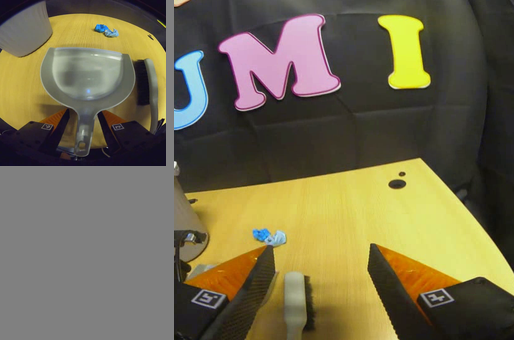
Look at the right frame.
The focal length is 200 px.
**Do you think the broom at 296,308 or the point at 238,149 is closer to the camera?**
The broom at 296,308.

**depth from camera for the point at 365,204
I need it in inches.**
About 19.9 in.

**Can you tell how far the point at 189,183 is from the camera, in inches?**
About 26.5 in.

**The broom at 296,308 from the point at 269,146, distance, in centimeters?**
About 56.0 cm.

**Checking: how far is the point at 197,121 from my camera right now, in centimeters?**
About 55.1 cm.

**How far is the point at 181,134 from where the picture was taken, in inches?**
About 22.1 in.

